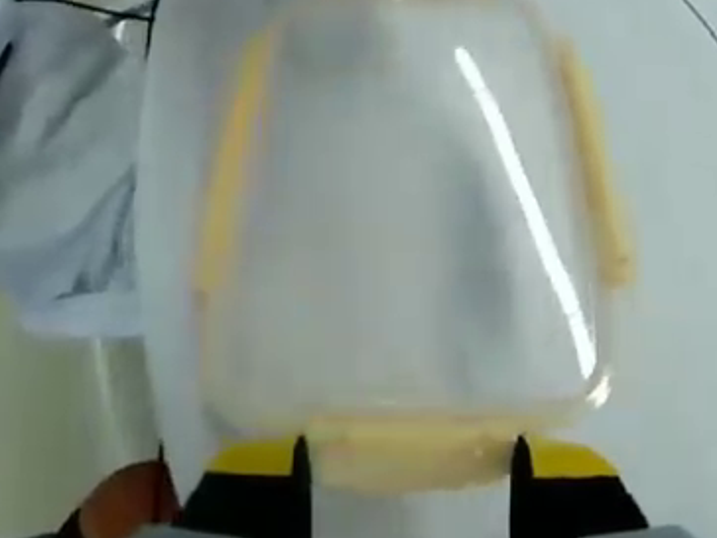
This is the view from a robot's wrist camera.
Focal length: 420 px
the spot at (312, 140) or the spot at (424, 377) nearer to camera the spot at (424, 377)
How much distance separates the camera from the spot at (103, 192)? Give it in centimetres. approximately 38.9 cm
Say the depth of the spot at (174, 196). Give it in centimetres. approximately 22.0 cm
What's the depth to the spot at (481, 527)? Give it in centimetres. approximately 16.6 cm
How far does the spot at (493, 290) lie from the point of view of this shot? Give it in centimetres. approximately 19.9 cm
